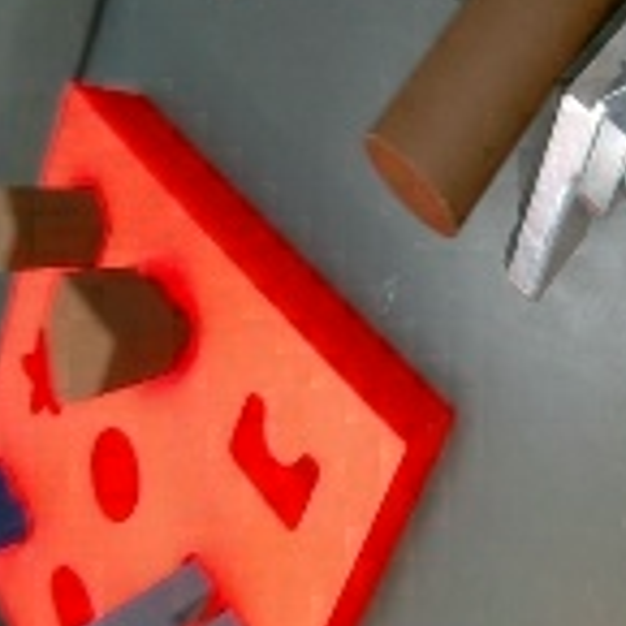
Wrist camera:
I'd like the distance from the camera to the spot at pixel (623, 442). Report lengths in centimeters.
I'd say 26.2 cm.

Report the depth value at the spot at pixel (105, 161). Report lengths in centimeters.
34.3 cm from the camera.

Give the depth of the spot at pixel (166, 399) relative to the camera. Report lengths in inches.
The depth is 13.0 in.

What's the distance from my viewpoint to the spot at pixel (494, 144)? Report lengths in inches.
About 7.3 in from the camera.

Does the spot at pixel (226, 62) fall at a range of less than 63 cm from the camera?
yes

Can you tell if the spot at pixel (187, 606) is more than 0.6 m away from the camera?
no

